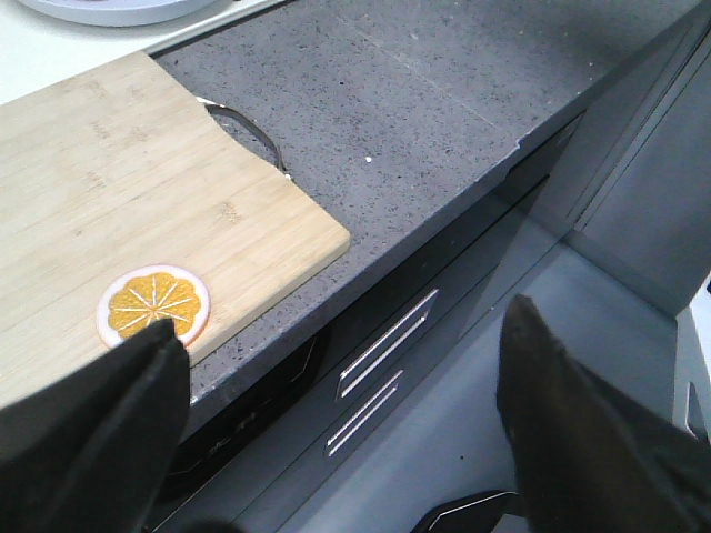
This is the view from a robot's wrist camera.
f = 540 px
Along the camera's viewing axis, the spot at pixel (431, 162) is 41 cm out.
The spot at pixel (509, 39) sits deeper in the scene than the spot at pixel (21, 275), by 20 cm.
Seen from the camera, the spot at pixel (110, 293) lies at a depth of 31 cm.
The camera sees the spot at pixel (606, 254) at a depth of 138 cm.
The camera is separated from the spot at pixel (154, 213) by 35 cm.
